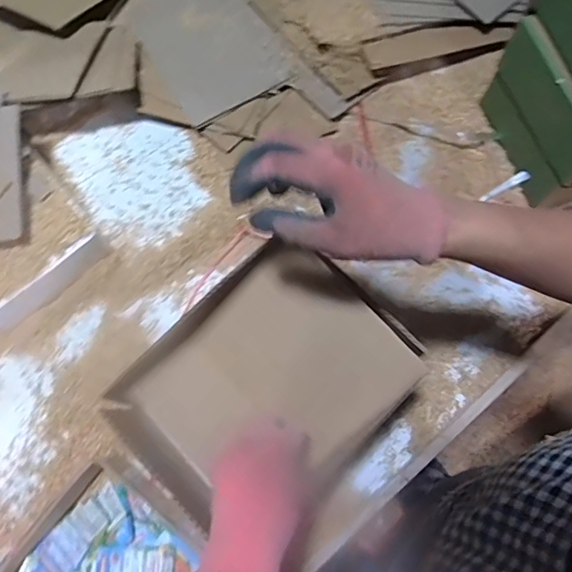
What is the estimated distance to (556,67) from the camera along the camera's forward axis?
56.3cm

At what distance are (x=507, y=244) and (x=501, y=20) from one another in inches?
21.85

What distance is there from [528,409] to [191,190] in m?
1.10

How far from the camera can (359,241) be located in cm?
34.4

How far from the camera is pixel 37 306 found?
0.66 m

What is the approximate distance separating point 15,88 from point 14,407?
1.383 feet

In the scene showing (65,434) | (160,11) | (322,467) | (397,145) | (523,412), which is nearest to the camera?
(322,467)

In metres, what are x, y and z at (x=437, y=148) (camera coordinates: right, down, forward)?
(0.218, -0.197, 0.730)

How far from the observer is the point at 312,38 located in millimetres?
724

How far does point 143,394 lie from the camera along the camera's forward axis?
18.54 inches

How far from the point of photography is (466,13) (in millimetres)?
732

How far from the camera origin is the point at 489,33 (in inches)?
29.26

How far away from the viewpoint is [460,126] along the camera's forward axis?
0.74 meters

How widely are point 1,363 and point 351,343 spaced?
1.602 feet

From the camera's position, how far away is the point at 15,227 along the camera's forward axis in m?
0.63

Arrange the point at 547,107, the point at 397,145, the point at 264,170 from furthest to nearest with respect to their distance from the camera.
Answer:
1. the point at 397,145
2. the point at 547,107
3. the point at 264,170

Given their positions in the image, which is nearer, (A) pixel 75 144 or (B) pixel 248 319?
(B) pixel 248 319

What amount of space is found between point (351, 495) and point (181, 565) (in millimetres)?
207

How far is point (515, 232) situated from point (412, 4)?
0.52m

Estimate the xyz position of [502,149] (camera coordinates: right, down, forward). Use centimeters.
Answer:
(30.4, -19.2, 71.3)

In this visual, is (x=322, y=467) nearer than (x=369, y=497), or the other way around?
(x=322, y=467)

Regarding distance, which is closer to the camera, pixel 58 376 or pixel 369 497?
pixel 369 497

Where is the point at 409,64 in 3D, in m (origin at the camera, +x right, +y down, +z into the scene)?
(0.181, -0.324, 0.740)
